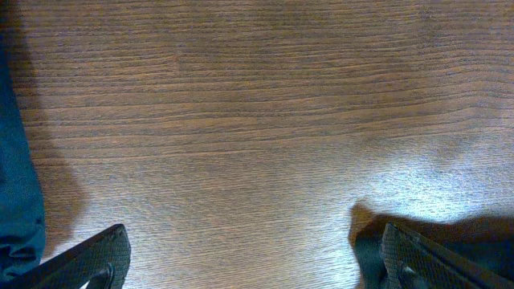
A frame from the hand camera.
how far left-right is the navy garment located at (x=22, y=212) relative to the hand
I need it in cm. No need to be exact.
Left by 13 cm.
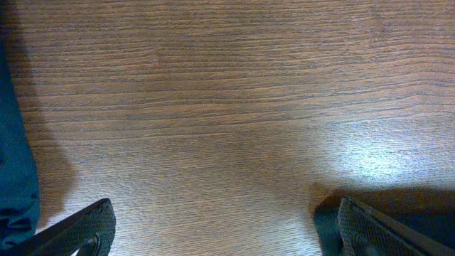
how far left-right is the navy garment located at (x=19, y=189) relative to the hand
I need it in cm. No need to be exact.
Left by 13 cm.
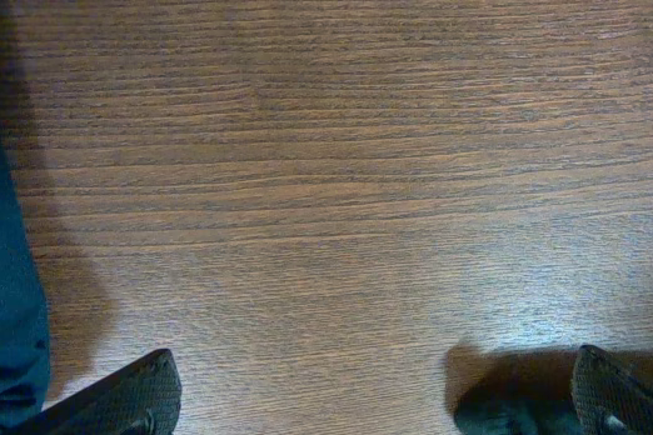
how far left-right is the navy garment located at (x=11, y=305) relative to the hand
I need it in cm. No need to be exact.
Left by 13 cm.
